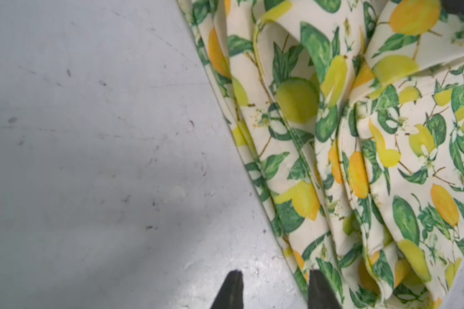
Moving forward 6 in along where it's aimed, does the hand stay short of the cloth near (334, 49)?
nope
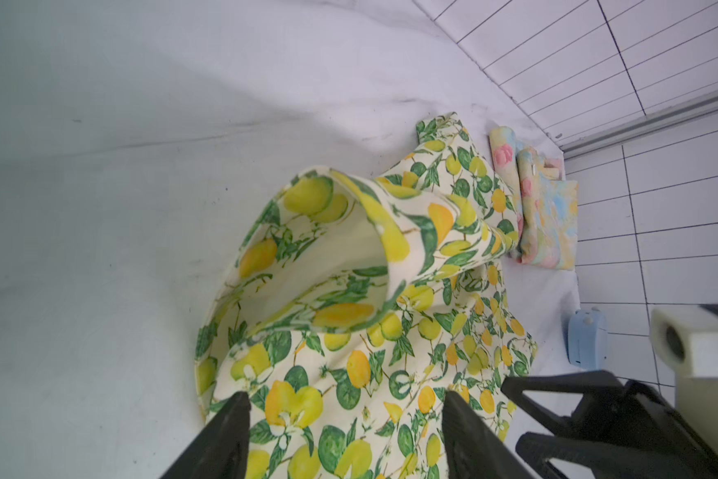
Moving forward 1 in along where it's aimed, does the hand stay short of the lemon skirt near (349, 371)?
yep
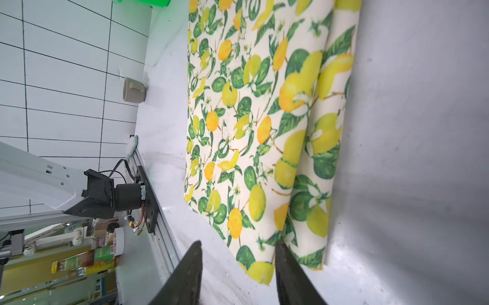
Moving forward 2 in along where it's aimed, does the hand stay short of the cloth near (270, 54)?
yep
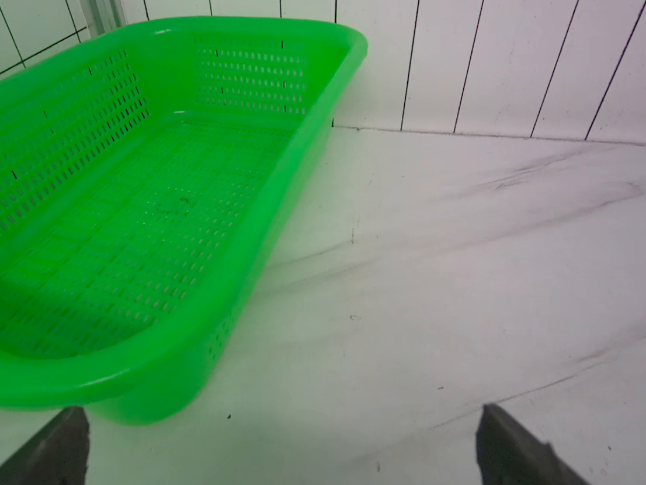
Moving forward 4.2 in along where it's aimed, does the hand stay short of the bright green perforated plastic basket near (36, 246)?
yep
